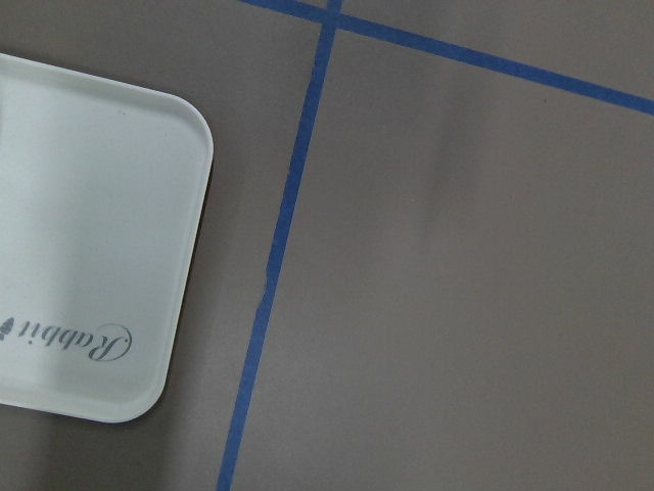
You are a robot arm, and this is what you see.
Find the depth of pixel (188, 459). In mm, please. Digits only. 340
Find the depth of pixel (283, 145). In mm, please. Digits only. 329
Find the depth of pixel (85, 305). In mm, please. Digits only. 322
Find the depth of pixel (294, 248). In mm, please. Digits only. 335
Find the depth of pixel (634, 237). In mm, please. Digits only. 358
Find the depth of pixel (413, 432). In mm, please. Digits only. 353
